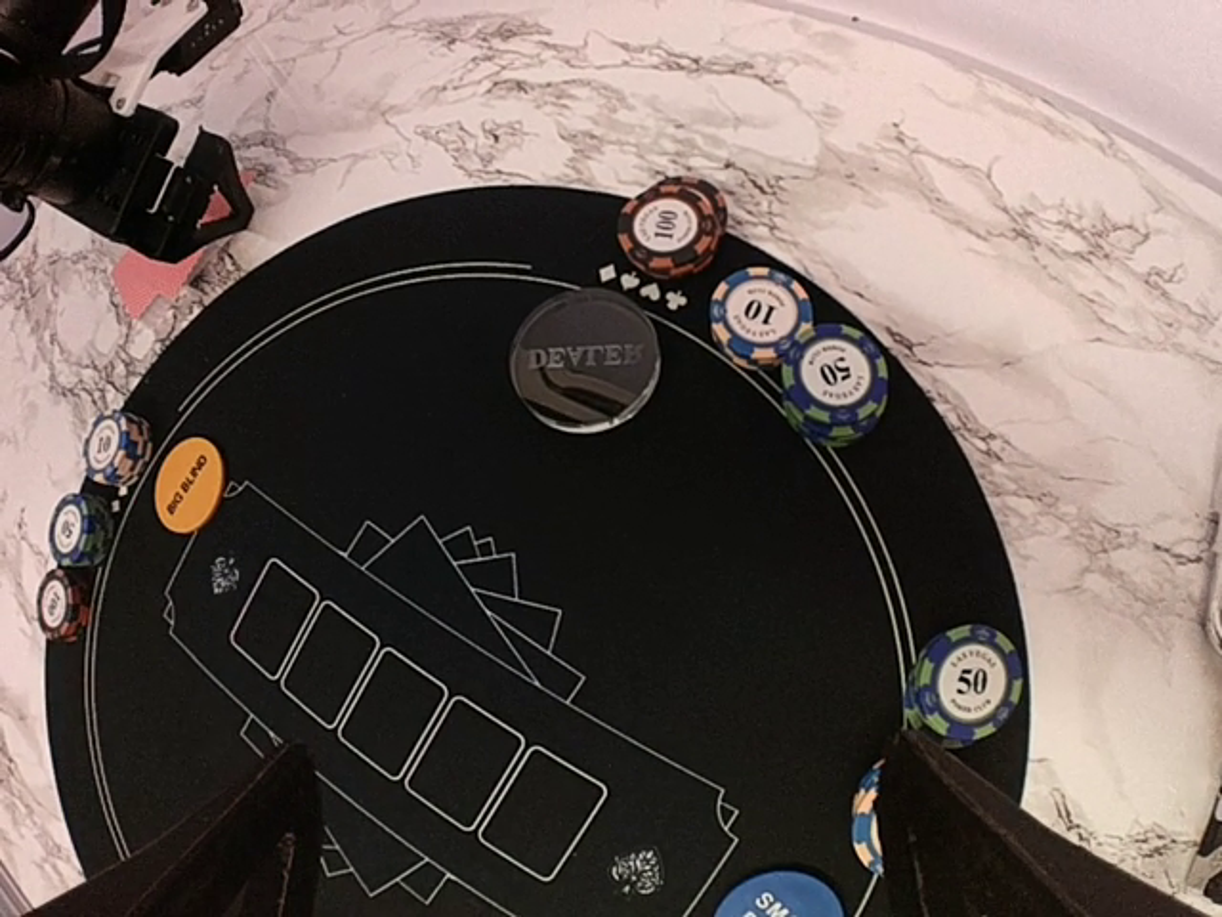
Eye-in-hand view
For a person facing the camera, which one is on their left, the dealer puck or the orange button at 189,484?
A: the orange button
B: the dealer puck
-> B
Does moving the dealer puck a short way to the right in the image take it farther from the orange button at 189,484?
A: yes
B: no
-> A
